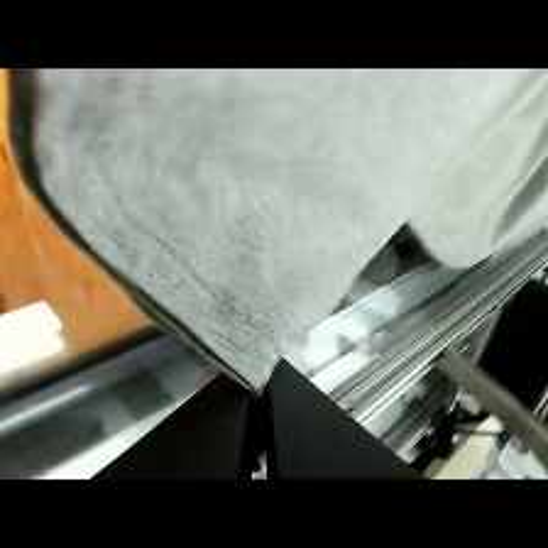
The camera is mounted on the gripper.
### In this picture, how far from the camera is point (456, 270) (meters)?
0.439 m.

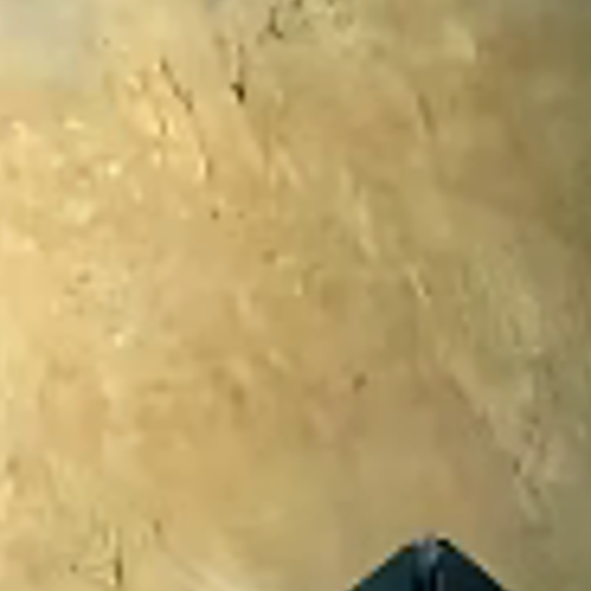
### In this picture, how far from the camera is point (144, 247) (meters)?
0.407 m.

